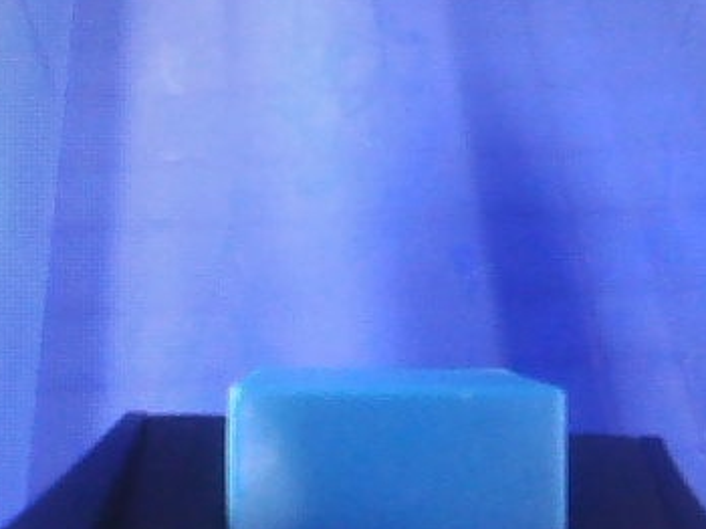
How much more distant than the spot at pixel (x=27, y=166) is the blue bin located at (x=349, y=148)?
a: 9.8 inches
b: 4.5 inches
c: 2.1 inches
c
distance the blue bin located at (x=349, y=148) and the spot at pixel (x=561, y=186)
a: 7.1 inches
b: 3.3 inches
b
i need the depth for the spot at pixel (x=561, y=186)
a: 30.9 inches
b: 15.2 inches
b
Quick one: depth of the spot at pixel (x=144, y=93)?
a: 15.8 inches
b: 1.5 inches
c: 7.3 inches
d: 3.3 inches
a
